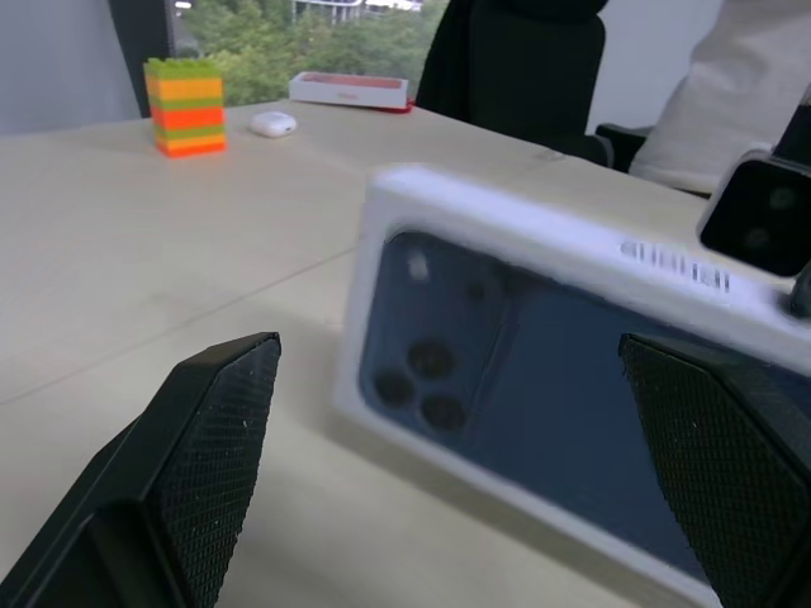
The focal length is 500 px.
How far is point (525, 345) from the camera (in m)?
0.151
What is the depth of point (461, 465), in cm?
18.8
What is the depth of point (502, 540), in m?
0.197
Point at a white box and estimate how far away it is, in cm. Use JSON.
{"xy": [342, 89], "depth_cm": 69.2}
